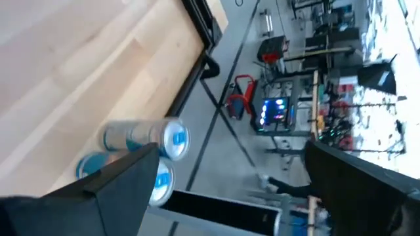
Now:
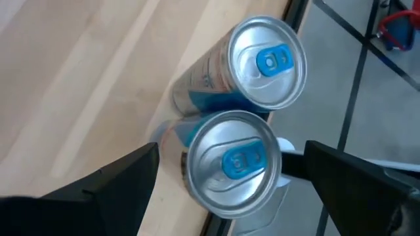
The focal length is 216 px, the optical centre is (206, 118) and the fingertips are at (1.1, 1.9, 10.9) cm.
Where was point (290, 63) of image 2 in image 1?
[184, 139]
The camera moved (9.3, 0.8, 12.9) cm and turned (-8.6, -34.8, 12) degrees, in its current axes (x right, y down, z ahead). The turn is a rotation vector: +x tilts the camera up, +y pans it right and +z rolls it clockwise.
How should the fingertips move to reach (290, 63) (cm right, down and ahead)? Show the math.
Same point in image 1: (184, 139)
Lens distortion: small
Without the rotation = (184, 139) rotated by (8.6, 34.8, -12) degrees = (327, 96)
Disparity in x = 327 - 290 = 37 px
Pixels from centre = 327 - 206 = 121 px
Depth = (focal length * move right - pixels from centre * move ahead) / disparity = (216 * 9.3 - 121 * 12.9) / 37 = (2008.8 - 1560.9) / 37 = 447.9 / 37 = 12.1 cm
Right of the camera = (x - centre x) * depth / focal length = (290 - 206) * 12.1 / 216 = 4.7 cm
Down from the camera = (y - centre y) * depth / focal length = (63 - 118) * 12.1 / 216 = -3.1 cm
Offset = (right, down, depth) - fingertips = (4.7, -3.1, 12.1) - (1.1, 1.9, 10.9) = (3.6, -5.0, 1.2) cm
Between the fingers? no
